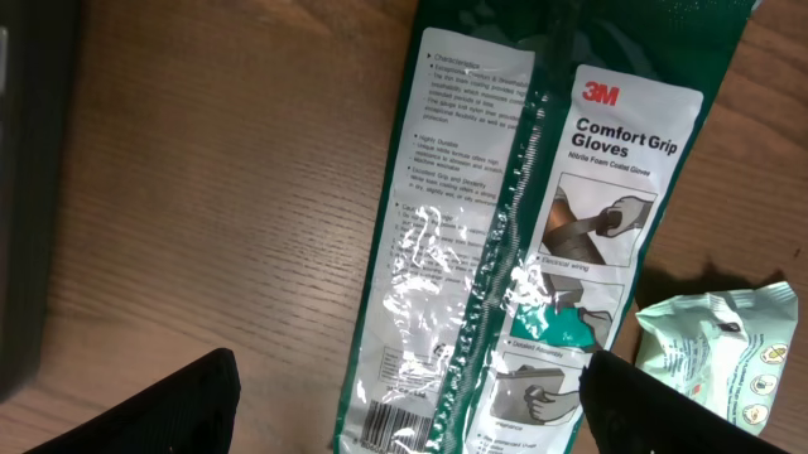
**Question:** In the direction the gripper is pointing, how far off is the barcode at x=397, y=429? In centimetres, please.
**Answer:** That'd be 8.5 centimetres.

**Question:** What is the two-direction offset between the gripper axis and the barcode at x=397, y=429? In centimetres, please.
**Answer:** It's 0.5 centimetres left and 13.0 centimetres down.

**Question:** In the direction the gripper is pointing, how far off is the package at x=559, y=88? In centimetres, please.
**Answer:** That'd be 11.5 centimetres.

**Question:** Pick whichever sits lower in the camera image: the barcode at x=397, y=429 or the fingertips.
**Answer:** The barcode at x=397, y=429 is lower in the camera image.

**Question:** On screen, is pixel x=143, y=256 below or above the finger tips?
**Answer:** In the camera image, pixel x=143, y=256 is above the finger tips.

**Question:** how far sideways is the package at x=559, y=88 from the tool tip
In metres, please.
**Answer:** 0.067 metres right, more or less.

